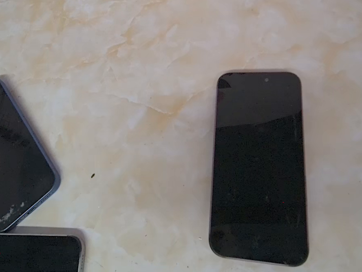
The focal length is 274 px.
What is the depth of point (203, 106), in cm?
25.3
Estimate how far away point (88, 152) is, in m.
0.258
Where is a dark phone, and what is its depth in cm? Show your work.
Position in the image: (258, 168)
Edge pixels: (258, 71), (258, 261)
Apparent span = 261 − 71 = 190 px
Real span ≈ 14.6 cm
Distance from the camera = focal length × real span / apparent span = 274 × 14.6 / 190 = 21.1 cm
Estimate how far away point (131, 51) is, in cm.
28.6
